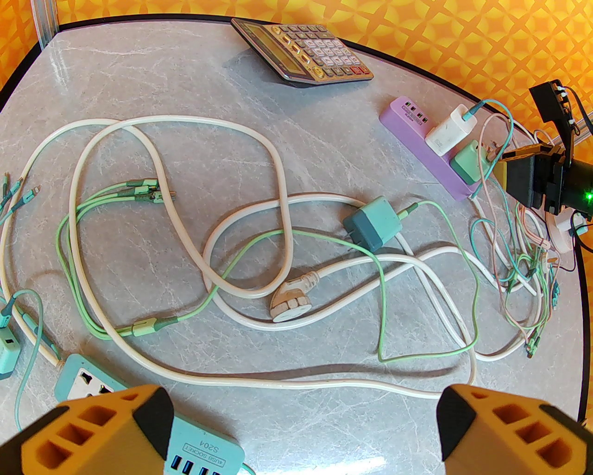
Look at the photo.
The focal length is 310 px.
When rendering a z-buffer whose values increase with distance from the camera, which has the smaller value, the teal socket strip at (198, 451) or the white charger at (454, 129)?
the teal socket strip

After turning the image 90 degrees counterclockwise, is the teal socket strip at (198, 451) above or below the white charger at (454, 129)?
below

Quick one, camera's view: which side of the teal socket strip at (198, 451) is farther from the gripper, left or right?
left

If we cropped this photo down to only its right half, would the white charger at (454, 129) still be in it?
yes

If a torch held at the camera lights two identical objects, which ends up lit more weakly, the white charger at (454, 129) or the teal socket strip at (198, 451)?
the white charger

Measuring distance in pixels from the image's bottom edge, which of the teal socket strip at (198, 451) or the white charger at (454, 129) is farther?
the white charger

